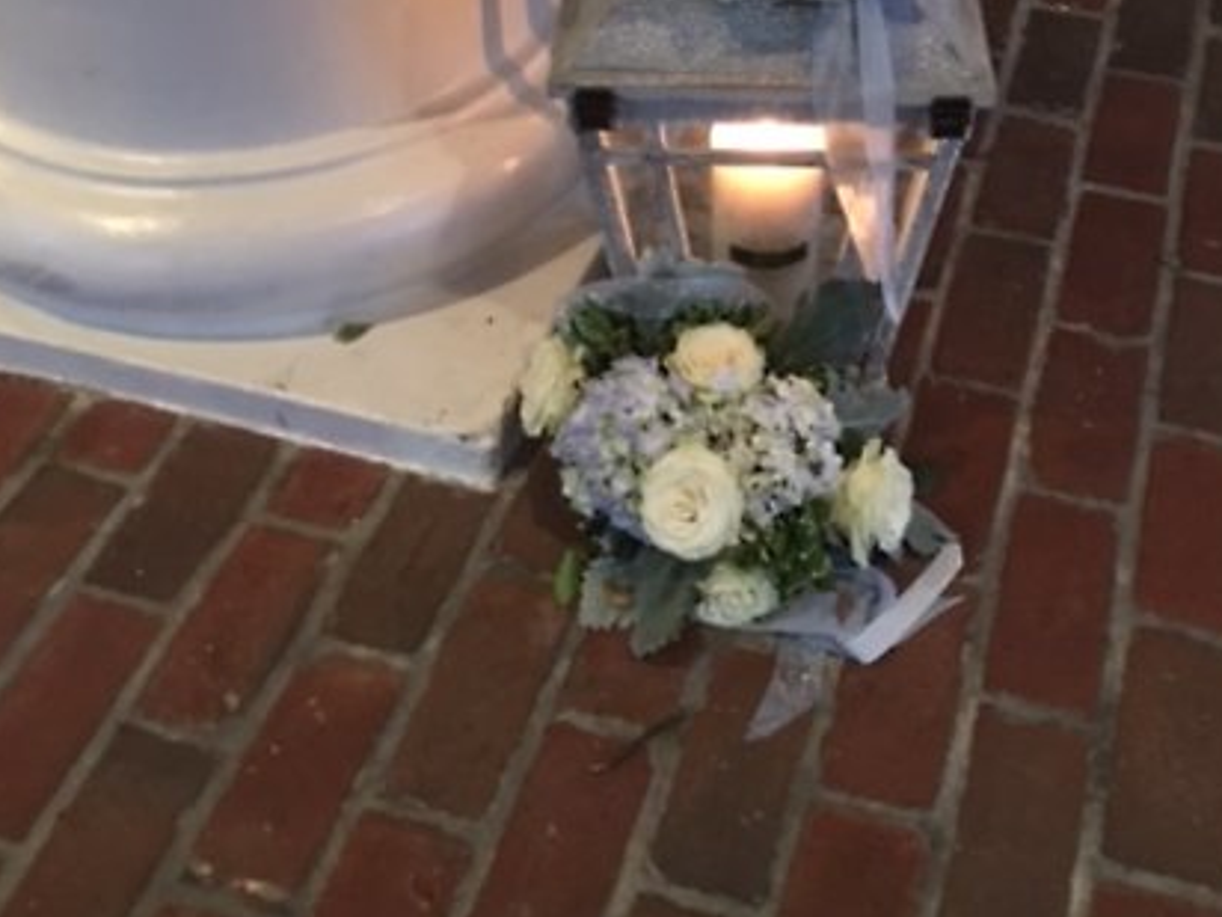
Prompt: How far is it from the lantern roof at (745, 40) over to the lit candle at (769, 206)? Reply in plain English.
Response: The direct distance between the lantern roof at (745, 40) and the lit candle at (769, 206) works out to 0.6 ft.

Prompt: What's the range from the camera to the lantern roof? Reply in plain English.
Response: Looking through the camera, the lantern roof is about 6.1 ft away.

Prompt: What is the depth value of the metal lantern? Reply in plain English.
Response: The metal lantern appears at a camera distance of 6.1 ft.

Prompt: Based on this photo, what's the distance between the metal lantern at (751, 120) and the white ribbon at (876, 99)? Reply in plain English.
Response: The metal lantern at (751, 120) and the white ribbon at (876, 99) sit about 0.3 ft from each other.

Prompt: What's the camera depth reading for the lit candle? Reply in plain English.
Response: Looking through the camera, the lit candle is about 6.6 ft away.

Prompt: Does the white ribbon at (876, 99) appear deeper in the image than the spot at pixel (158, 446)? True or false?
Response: False

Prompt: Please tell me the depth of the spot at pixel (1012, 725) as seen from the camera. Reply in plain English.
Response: Along the camera's viewing axis, the spot at pixel (1012, 725) is 6.3 ft out.

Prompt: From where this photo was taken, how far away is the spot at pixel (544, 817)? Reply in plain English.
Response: The spot at pixel (544, 817) lies at roughly 6.1 ft from the camera.

